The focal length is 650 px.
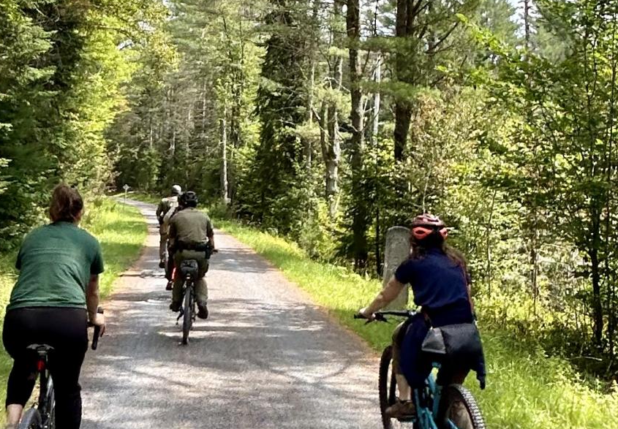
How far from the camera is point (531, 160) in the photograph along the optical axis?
8.75 metres

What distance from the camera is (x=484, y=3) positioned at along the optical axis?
56.3ft

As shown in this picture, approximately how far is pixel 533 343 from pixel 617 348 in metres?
1.00

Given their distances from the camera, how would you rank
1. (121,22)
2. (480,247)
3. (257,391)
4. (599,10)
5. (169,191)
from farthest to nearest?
(169,191), (121,22), (480,247), (599,10), (257,391)

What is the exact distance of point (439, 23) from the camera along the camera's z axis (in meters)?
15.1

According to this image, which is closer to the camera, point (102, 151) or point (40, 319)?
point (40, 319)

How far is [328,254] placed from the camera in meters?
20.2

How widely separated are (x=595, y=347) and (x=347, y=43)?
8550 millimetres

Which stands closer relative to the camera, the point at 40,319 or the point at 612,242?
the point at 40,319

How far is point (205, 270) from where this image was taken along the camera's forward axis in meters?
8.50

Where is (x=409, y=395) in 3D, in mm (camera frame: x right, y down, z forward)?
(701, 1269, 4550)

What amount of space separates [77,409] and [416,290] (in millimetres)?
2176

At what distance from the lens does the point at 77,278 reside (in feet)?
11.5

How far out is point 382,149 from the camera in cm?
1650

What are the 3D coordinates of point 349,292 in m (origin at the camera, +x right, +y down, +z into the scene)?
(0.72, 1.44, 12.00)

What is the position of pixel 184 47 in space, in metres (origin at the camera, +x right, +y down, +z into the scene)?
(-7.94, -10.50, 41.96)

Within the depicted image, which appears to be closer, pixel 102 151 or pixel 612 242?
pixel 612 242

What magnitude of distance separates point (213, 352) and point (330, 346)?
1.52 metres

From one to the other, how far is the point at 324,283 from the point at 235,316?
11.5ft

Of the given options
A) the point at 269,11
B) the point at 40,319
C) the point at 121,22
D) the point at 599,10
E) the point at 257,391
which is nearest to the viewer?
the point at 40,319

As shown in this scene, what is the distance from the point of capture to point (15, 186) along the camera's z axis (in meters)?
14.5

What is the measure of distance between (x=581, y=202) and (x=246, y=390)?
15.8 feet

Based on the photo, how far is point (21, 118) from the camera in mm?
13748
